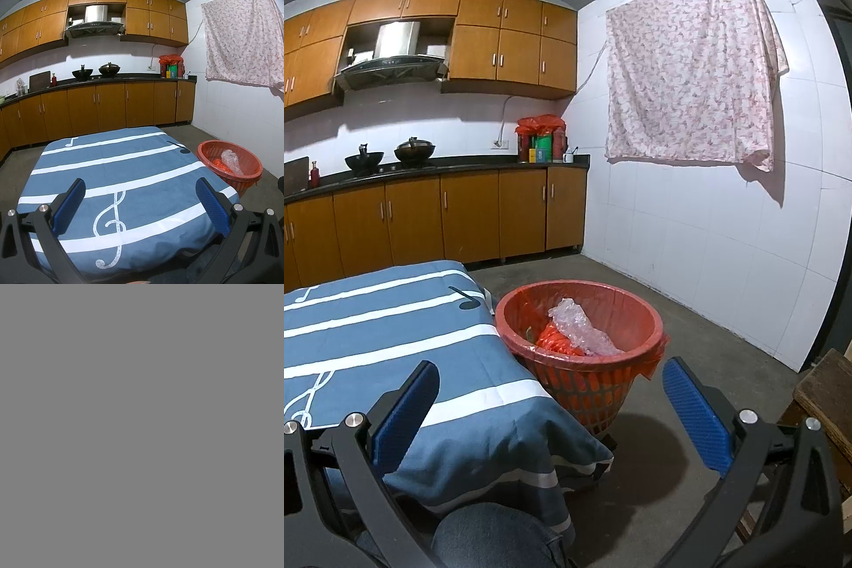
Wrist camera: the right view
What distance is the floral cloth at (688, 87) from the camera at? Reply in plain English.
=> That's 1.1 metres.
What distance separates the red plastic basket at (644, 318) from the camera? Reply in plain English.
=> It's about 0.5 metres away.
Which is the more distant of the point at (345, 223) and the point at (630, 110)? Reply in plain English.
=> The point at (630, 110) is deeper.
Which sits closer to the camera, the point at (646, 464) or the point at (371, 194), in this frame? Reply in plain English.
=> the point at (646, 464)
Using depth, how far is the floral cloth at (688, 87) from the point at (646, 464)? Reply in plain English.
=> It's about 1.8 metres.
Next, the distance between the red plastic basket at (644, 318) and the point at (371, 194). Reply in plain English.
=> That's roughly 1.7 metres.
